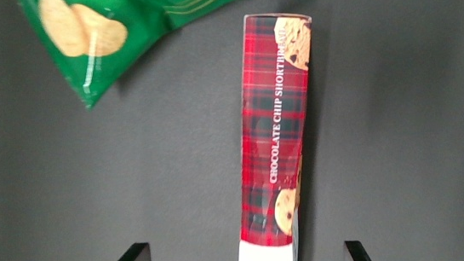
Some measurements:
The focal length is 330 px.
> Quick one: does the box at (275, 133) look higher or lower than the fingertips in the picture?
higher
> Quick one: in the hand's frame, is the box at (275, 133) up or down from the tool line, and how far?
up: 47 millimeters
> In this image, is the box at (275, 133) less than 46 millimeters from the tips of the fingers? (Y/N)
N
